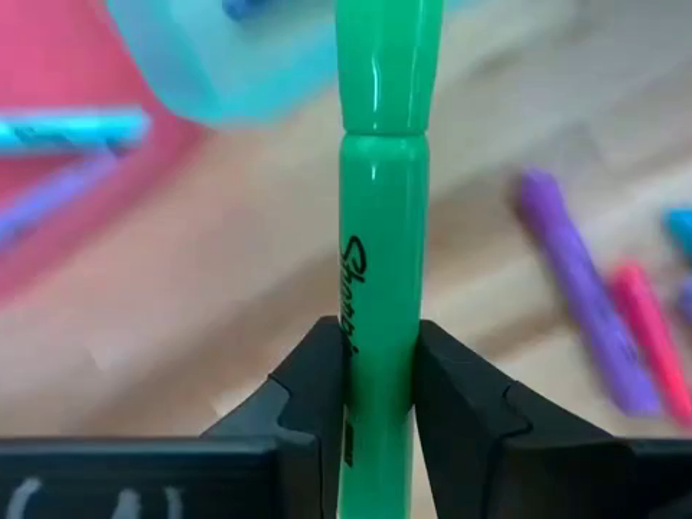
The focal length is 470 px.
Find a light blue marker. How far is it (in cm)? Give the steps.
Position in the image: (2, 131)
Endpoints: (36, 111), (38, 153)
Apparent span = sqrt((38 - 36)^2 + (153 - 111)^2) = 42 px
True span: about 2.1 cm
Distance = focal length * true span / apparent span = 470 * 2.1 / 42 = 23.5 cm
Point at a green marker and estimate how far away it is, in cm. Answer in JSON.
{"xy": [387, 28], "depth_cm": 7.6}
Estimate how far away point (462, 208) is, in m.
0.225
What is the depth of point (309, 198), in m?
0.232
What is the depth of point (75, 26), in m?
0.233
